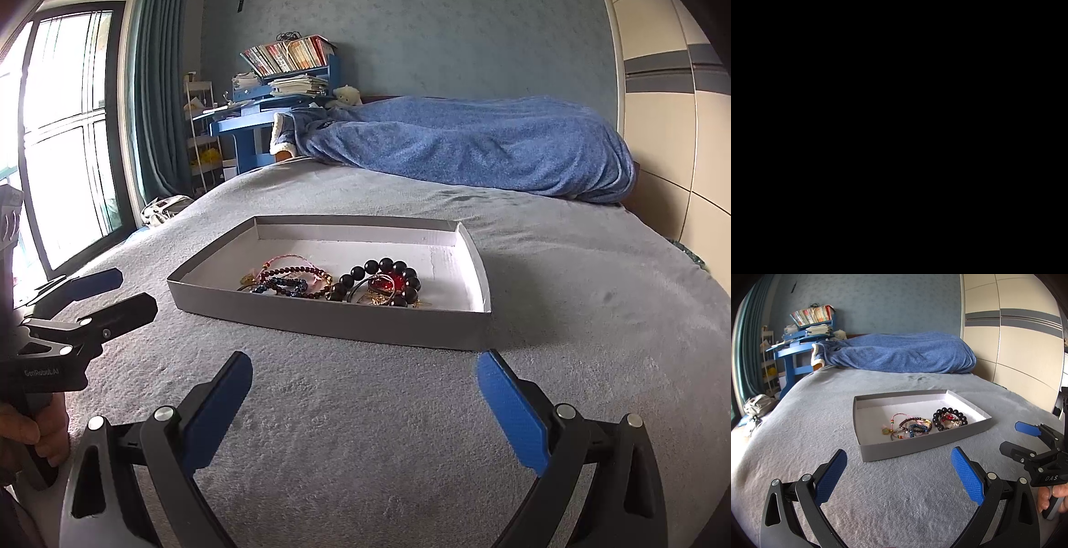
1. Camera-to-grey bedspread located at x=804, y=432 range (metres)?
0.220
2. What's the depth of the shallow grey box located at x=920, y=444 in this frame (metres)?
0.196
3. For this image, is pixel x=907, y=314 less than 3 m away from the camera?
Yes
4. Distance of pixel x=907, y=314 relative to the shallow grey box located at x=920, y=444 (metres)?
1.869
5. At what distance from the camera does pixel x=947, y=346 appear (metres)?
0.955
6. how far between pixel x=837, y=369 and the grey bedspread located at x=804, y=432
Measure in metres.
0.748
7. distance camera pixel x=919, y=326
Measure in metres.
1.531
